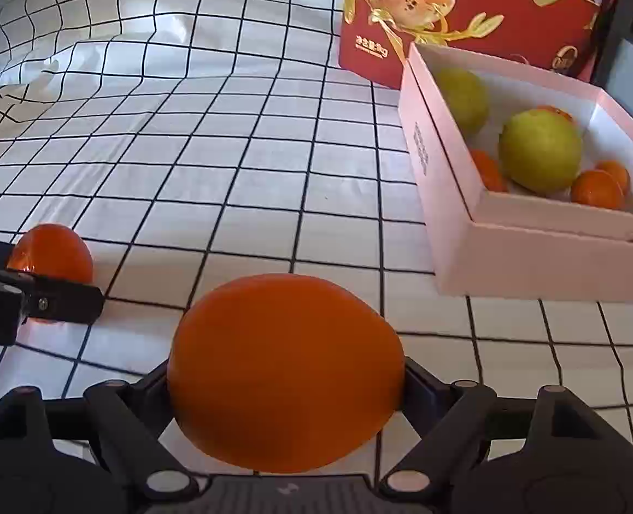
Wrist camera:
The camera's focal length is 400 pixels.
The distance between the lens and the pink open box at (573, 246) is 17.4 centimeters.
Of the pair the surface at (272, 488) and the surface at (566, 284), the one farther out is the surface at (566, 284).
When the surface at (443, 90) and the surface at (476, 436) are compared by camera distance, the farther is the surface at (443, 90).
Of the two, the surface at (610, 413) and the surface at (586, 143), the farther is the surface at (586, 143).
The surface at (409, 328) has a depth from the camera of 19.1 centimeters.
